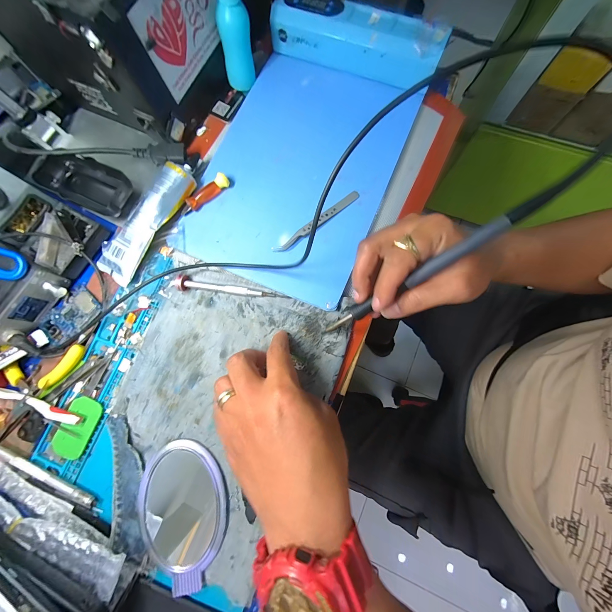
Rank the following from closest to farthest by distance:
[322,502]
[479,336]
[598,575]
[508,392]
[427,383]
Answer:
1. [322,502]
2. [598,575]
3. [508,392]
4. [479,336]
5. [427,383]

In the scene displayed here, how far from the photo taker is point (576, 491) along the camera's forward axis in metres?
0.231

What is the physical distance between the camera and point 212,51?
11.80 inches

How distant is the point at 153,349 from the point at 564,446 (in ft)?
1.412

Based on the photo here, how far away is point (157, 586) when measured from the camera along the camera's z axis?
23.1cm

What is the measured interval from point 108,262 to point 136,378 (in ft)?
0.426

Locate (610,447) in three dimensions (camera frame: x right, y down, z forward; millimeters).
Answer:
(272, 127, 230)

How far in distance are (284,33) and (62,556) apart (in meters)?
0.582

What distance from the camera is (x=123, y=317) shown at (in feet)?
0.916

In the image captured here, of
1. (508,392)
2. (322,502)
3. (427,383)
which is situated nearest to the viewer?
(322,502)

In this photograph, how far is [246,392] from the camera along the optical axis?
7.86 inches

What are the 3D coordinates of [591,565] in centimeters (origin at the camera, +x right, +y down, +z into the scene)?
(22.3, 20.3, 20.1)

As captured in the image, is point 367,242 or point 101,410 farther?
point 101,410

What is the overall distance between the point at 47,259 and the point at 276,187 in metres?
0.269

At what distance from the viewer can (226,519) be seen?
0.240 metres

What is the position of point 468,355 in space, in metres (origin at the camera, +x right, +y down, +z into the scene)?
(0.299, 0.091, 0.473)

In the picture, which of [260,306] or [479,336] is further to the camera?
[479,336]

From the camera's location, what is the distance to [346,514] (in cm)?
16.3

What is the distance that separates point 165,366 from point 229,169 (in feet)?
0.791

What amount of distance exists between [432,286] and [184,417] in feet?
0.880

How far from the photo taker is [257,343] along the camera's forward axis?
272 mm

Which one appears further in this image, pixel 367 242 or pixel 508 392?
pixel 508 392

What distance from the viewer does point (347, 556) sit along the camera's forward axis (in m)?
0.145
